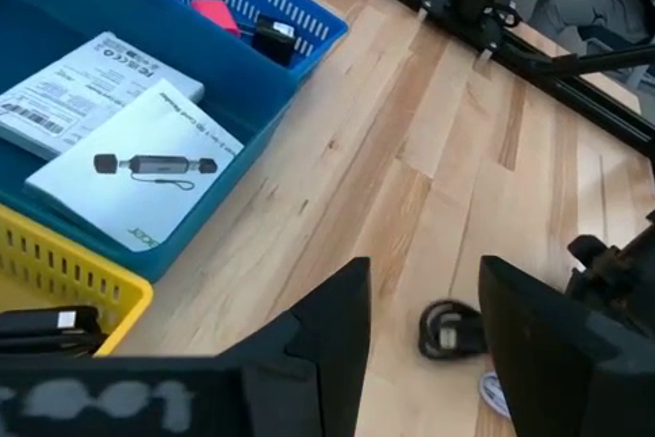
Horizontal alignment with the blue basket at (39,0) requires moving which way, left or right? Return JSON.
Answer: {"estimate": "left"}
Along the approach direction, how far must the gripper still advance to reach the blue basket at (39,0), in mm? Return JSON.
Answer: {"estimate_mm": 280}
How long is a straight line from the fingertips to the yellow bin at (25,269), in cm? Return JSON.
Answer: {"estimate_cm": 23.5}
